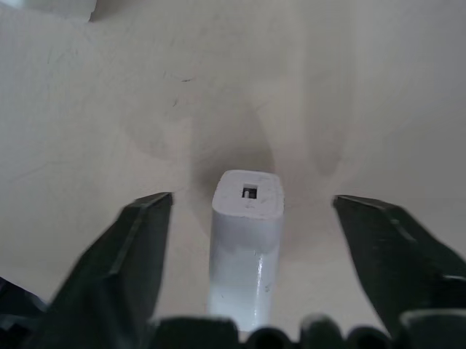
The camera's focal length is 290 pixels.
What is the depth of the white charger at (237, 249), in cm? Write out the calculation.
Real size ≈ 2.3 cm
Edge pixels: (211, 248), (278, 252)
Size in pixels = sqrt((278 - 211)^2 + (252 - 248)^2) = 67 px
Distance = focal length * real size / size in pixels = 290 * 2.3 / 67 = 10.0 cm
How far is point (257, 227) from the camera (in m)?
0.09
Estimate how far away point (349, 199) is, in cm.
9.5
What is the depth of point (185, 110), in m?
0.11
